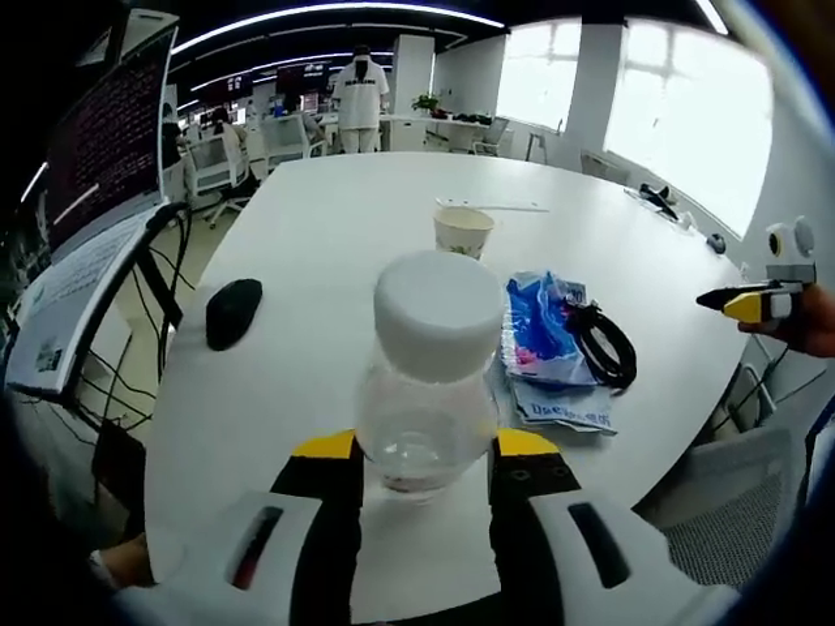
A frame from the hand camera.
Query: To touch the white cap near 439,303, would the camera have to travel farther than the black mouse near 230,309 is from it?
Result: no
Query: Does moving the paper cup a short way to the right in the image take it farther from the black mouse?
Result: yes
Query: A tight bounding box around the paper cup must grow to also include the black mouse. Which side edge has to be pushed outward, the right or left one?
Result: left
